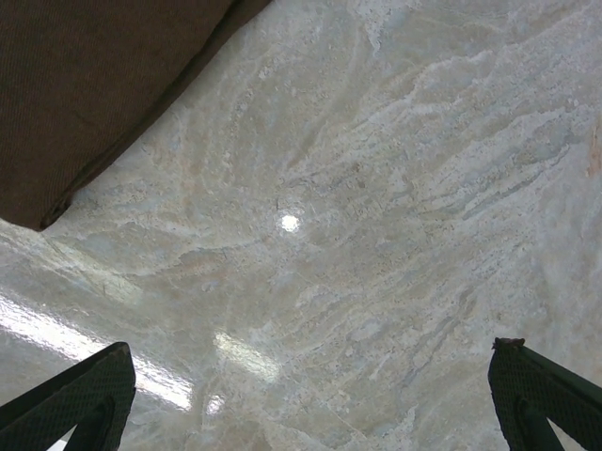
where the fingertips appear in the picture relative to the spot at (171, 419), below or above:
above
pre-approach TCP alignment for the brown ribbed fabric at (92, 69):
12.3 cm to the left, 6.2 cm up
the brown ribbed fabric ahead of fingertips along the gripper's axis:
15.5 cm
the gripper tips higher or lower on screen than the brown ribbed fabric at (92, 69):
lower
